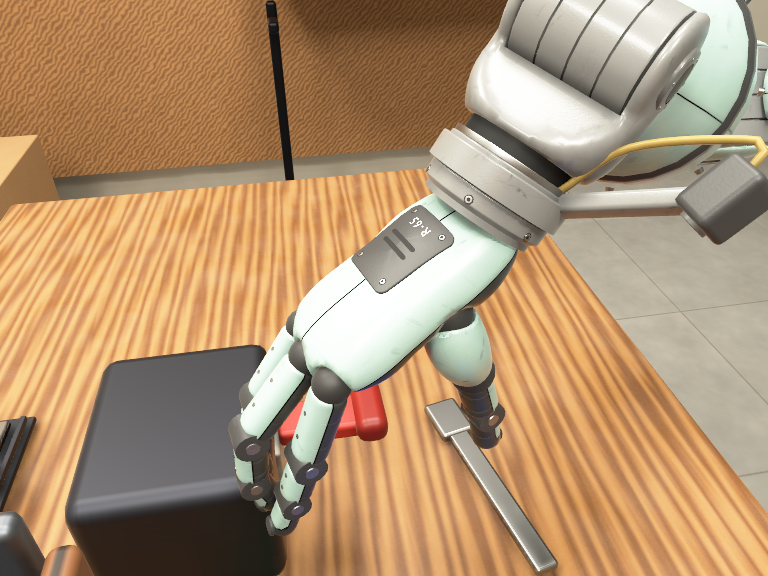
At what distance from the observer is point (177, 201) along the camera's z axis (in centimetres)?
99.8

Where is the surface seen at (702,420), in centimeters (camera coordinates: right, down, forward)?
(80.1, 33.3, 159.0)

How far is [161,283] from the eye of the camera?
31.81 inches

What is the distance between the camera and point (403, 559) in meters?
0.488

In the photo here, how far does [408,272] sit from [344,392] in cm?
5.6

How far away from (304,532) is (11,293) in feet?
1.740

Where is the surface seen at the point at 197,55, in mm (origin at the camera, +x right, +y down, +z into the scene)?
(-656, -817, 2222)

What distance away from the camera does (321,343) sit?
26.1 centimetres

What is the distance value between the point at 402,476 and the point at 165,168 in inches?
89.11

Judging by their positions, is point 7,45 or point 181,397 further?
point 7,45

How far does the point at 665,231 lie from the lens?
2371mm

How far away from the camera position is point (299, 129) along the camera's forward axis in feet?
7.988

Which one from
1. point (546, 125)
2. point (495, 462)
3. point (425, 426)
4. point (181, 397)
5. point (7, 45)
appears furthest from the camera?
point (7, 45)

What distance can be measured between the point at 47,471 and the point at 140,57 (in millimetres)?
1971

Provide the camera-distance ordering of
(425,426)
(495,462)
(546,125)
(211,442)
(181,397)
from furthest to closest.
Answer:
(425,426), (495,462), (181,397), (211,442), (546,125)

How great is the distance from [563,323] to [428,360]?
17.0 centimetres

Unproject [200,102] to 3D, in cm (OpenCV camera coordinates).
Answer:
(-67.2, -67.9, 231.4)

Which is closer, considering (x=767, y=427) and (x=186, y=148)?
(x=767, y=427)

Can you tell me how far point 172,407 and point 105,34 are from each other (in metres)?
2.113

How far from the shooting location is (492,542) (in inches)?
19.65

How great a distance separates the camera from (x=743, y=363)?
1.762 m

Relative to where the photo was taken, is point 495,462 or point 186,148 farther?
point 186,148

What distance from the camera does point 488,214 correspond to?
0.252 meters
